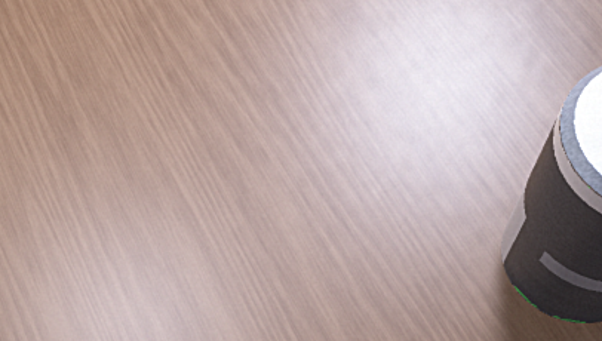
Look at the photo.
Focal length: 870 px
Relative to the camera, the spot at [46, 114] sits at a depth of 47 centimeters.
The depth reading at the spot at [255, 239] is 43 centimeters.
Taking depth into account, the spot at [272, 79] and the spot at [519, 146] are 13 centimeters apart.
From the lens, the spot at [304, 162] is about 45 centimeters away.
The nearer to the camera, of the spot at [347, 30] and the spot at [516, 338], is the spot at [516, 338].
